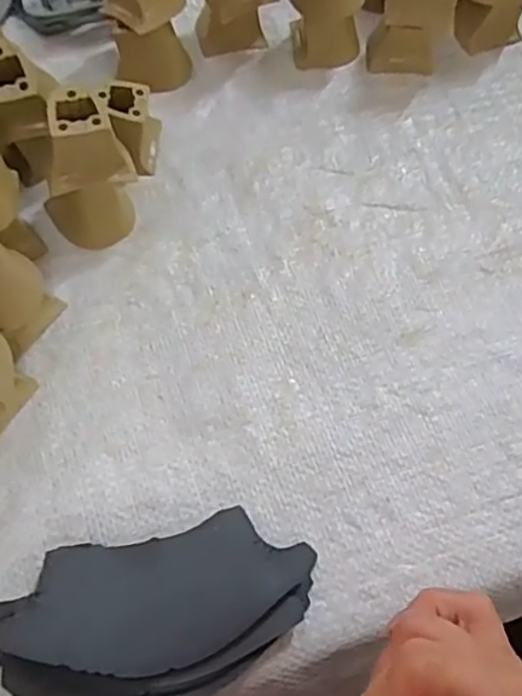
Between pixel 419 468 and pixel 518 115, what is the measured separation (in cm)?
25.2

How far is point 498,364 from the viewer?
0.357 metres

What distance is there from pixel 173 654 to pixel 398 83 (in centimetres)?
37.3

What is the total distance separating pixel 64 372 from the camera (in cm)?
34.6

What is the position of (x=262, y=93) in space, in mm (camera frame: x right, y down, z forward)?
(1, -161, 441)

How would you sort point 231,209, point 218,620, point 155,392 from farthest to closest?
point 231,209
point 155,392
point 218,620

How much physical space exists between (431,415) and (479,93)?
23.2 centimetres

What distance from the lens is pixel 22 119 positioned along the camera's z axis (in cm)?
36.5

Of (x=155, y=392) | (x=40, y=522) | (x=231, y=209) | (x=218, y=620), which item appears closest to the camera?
(x=218, y=620)

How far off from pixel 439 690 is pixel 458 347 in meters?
0.203

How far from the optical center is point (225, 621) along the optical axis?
27.6cm

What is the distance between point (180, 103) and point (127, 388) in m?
0.199

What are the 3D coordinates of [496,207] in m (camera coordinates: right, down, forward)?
(0.139, -0.083, 0.402)

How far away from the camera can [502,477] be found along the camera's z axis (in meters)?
0.327

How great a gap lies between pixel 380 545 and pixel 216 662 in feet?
0.298

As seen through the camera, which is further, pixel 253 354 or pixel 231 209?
pixel 231 209

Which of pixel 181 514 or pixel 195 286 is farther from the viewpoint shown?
pixel 195 286

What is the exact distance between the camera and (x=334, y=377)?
35.0 centimetres

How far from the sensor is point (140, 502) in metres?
0.317

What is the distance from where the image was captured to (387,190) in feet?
1.340

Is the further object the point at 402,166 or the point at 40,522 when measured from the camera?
the point at 402,166

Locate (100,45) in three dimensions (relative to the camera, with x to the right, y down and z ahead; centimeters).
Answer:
(-10.4, -19.6, 45.6)

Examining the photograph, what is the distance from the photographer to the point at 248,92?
44.1 cm
